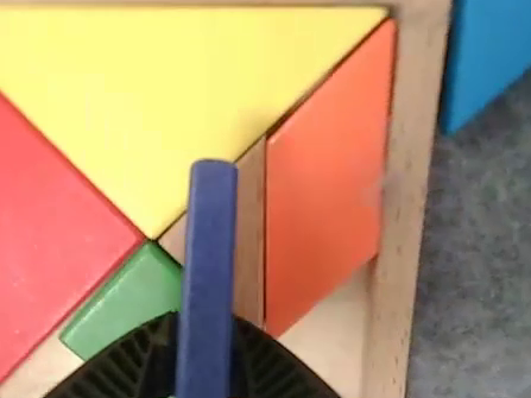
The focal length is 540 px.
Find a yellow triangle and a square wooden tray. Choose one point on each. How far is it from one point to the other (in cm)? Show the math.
Yellow triangle: at (159, 90), depth ≈ 12.1 cm
Square wooden tray: at (427, 151), depth ≈ 11.8 cm
Offset in the image plane ≈ 6.0 cm
Depth offset = 12.1 - 11.8 = 0.3 cm
Distance = √(offset in the image plane² + depth offset²) = √(6.0² + 0.3²) = 6.0 cm
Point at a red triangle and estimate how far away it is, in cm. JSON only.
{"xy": [17, 245], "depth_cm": 13.6}
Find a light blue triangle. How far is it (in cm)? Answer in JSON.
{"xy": [511, 18], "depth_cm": 11.1}
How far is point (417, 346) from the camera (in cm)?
14.4
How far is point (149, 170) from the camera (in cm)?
12.6
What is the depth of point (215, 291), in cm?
10.8
